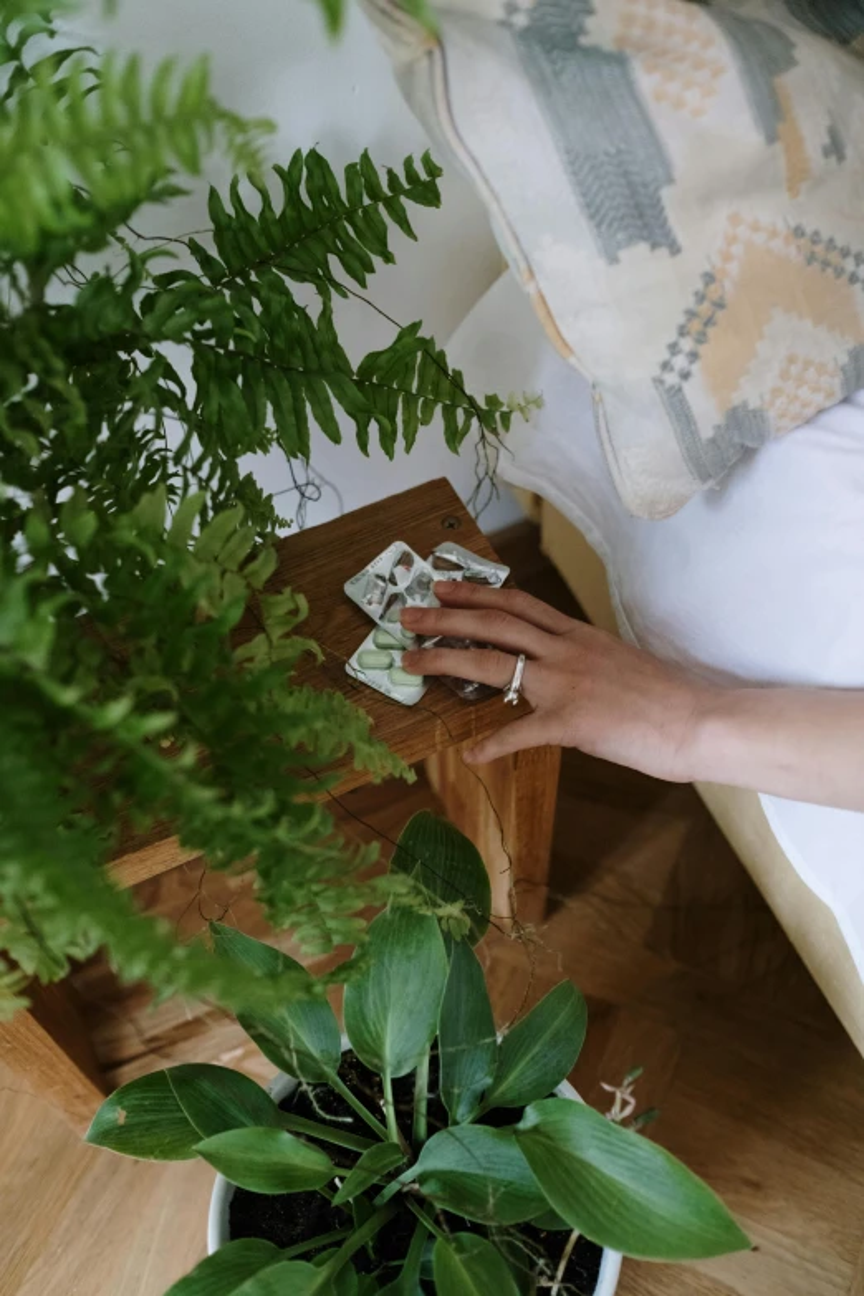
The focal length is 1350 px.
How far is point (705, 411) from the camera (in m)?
0.80
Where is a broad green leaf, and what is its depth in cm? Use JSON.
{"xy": [623, 1185], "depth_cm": 73.9}
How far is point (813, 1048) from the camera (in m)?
1.15
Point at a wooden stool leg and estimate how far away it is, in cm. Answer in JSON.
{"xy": [515, 825], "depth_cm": 101.2}
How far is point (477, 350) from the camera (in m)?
1.02
